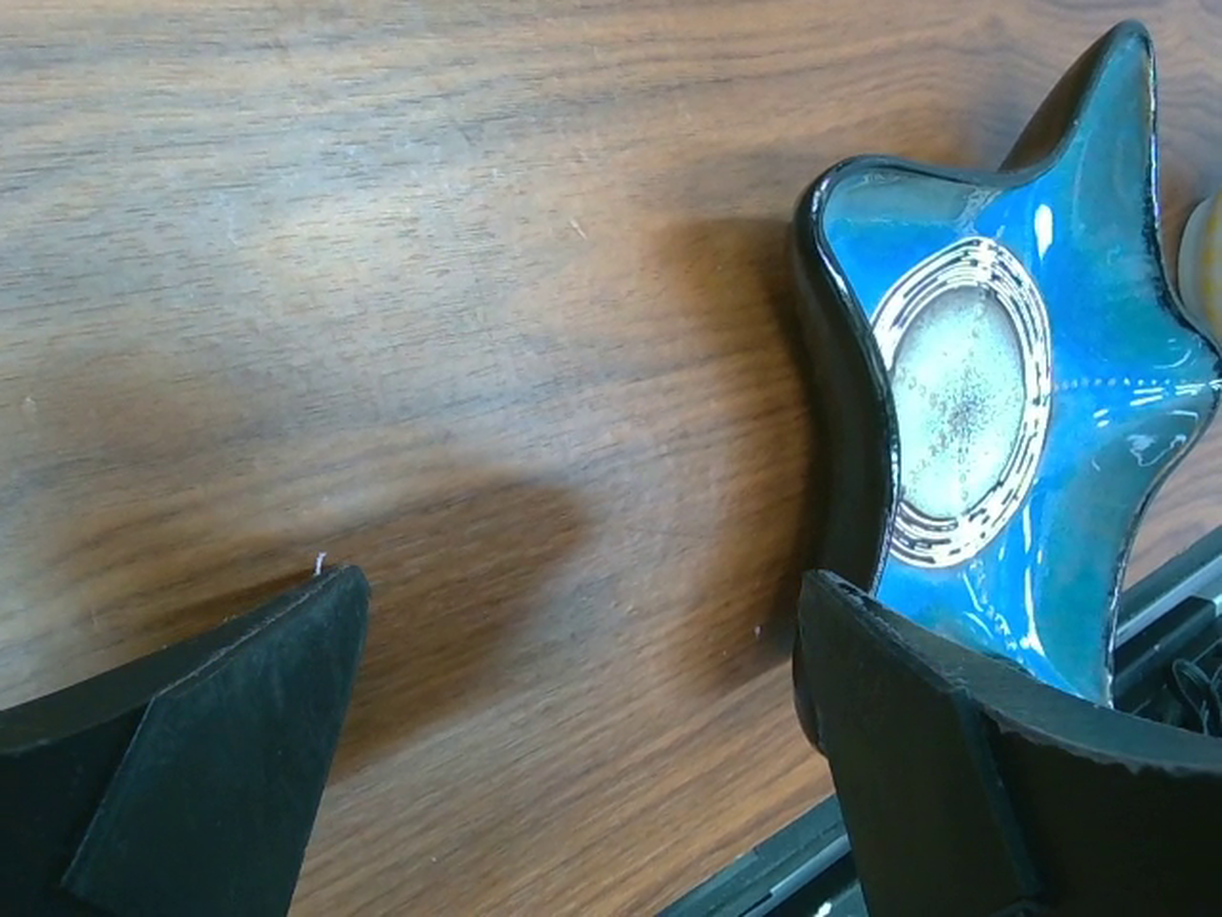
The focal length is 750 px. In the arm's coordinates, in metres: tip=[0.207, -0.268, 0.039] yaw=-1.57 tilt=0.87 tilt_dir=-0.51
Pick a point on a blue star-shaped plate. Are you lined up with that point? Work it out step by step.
Blue star-shaped plate: pixel (1016, 373)
Going straight down, the gripper lands at: (523, 558)
Error right in the picture ≈ 0.178 m
Error up in the picture ≈ 0.046 m
Picture right, in the arm's axes = (cos(yaw), sin(yaw)) = (cos(-1.57), sin(-1.57)) = (0.001, -1.000)
Picture up, in the arm's axes = (-sin(yaw), cos(yaw)) = (1.000, 0.001)
Move = error right · picture right + error up · picture up = 0.178 · (0.001, -1.000) + 0.046 · (1.000, 0.001) = (0.046, -0.178) m
Target = tip + move = (0.207, -0.268) + (0.046, -0.178) = (0.253, -0.446) m
Distance to move = √(0.046² + (-0.178)²) = 0.184 m
Lined up (within 0.02 m)? 0.184 ≥ 0.02, so no
